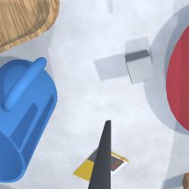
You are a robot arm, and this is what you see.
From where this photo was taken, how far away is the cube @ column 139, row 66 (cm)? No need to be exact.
Its depth is about 20 cm.
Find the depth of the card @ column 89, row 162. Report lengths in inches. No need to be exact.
12 in.
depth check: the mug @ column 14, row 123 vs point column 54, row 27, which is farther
Point column 54, row 27 is the more distant one.
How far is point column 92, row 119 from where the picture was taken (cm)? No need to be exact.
Roughly 27 cm.
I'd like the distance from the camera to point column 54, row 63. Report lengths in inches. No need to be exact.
Maybe 9 in.
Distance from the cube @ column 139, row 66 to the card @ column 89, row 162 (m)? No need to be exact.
approx 0.18 m
